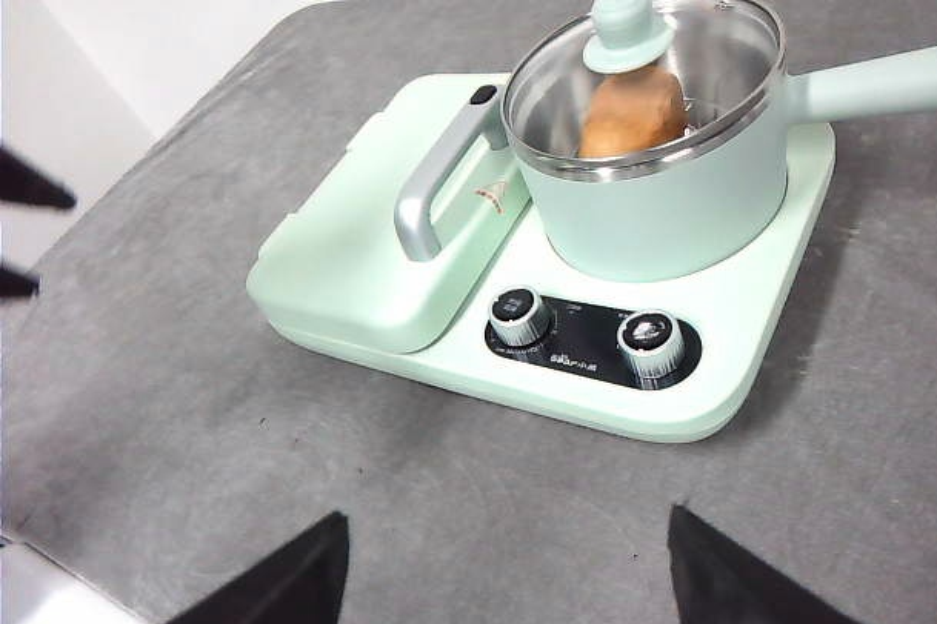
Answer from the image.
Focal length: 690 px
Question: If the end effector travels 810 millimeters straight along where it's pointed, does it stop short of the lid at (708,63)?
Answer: no

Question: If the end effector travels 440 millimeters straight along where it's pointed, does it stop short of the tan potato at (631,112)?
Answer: no

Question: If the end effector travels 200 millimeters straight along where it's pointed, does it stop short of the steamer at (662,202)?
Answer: yes

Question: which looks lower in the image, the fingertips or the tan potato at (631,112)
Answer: the fingertips

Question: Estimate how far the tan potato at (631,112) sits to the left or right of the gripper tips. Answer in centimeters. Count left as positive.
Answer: -7.0

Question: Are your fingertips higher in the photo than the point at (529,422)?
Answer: no

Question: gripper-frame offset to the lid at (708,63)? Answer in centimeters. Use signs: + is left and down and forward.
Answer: [-11.7, -9.0, 33.2]

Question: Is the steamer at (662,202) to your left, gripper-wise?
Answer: no

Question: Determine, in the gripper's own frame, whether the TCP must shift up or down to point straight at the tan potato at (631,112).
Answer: up

